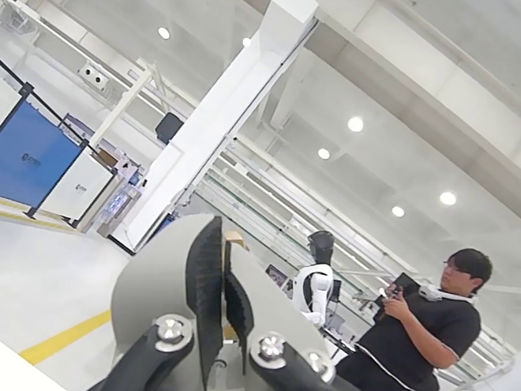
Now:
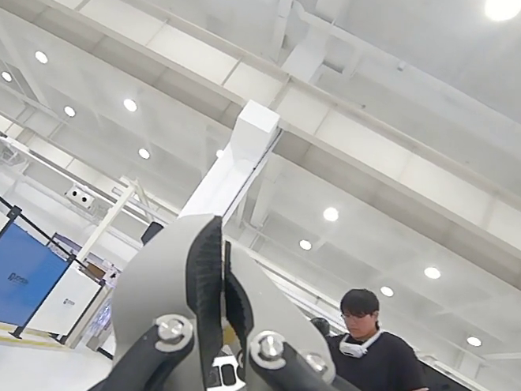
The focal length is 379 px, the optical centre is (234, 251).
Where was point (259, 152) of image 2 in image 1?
[289, 45]
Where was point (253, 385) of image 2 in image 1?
on the gripper
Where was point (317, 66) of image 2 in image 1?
out of view
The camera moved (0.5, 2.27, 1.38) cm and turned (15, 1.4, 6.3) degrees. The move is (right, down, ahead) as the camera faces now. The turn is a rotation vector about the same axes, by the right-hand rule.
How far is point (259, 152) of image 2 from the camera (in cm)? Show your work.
In image 1: (289, 45)
Lens distortion: small
Without the rotation = (289, 45) rotated by (-15, -1.4, -6.3) degrees = (259, 156)
Disparity in y = 156 − 152 = 4 px, too small to triangulate
Depth ≈ 450.5 cm
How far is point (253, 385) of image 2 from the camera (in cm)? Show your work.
In image 1: it moves with the camera, so can't triangulate
Depth ≈ 10.5 cm
